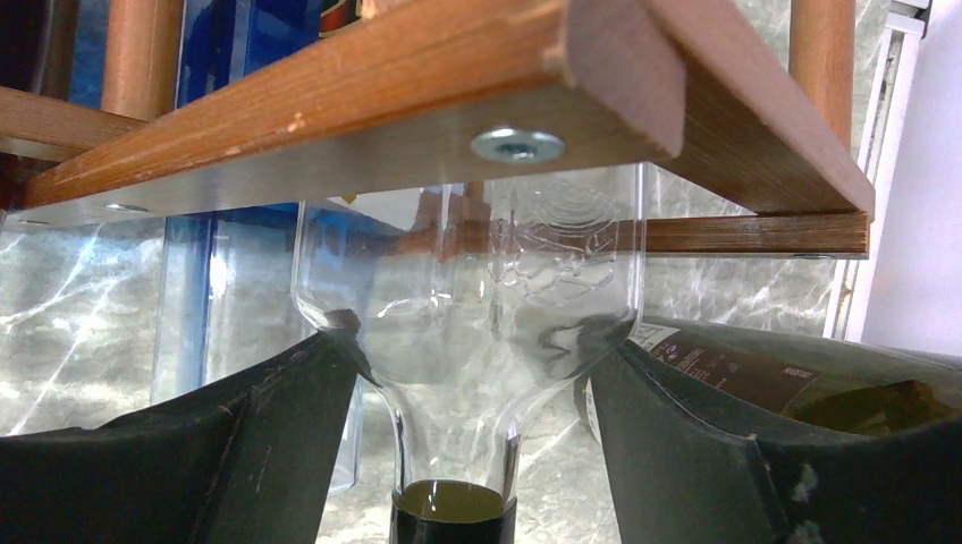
the wine bottle at column 850, row 388 separation from fingertips: 9.4 cm
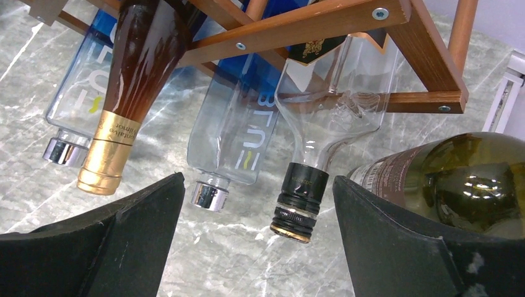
the dark wine bottle at column 454, row 179 separation from fingertips: 10.9 cm
